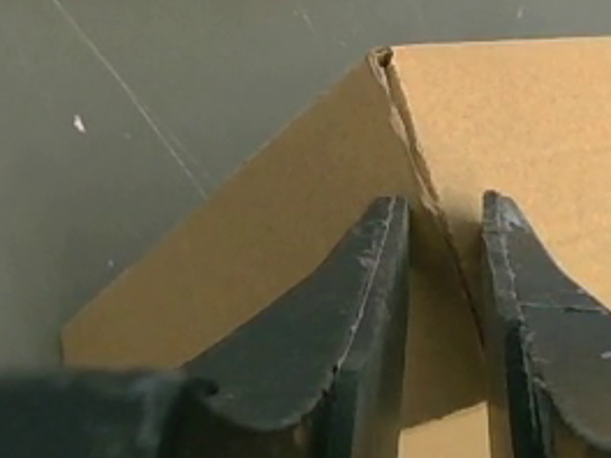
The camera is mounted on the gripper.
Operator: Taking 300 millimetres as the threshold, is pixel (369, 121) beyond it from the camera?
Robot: no
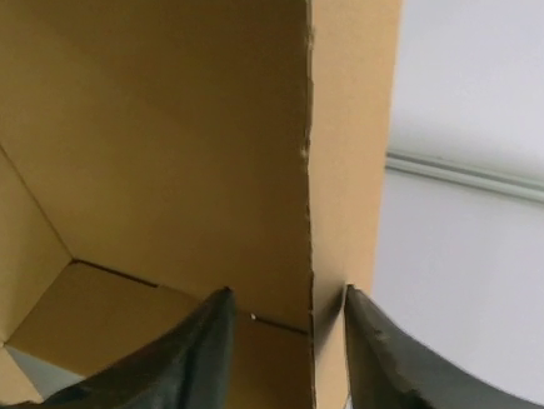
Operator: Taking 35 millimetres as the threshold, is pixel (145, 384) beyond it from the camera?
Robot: yes
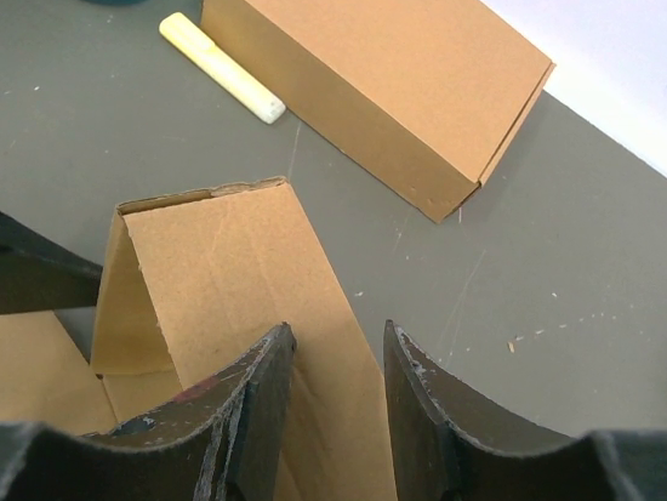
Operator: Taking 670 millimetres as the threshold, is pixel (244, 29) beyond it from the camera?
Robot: no
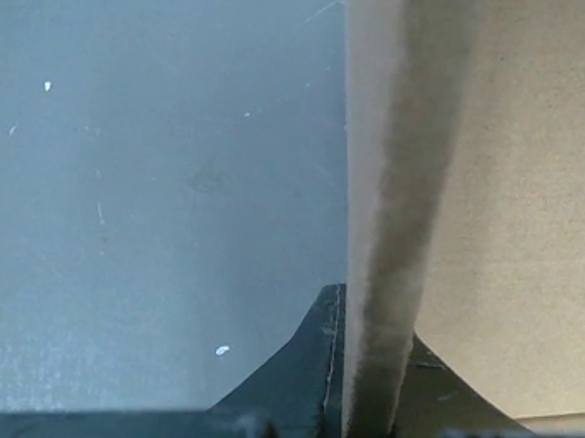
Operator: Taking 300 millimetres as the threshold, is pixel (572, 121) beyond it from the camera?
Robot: no
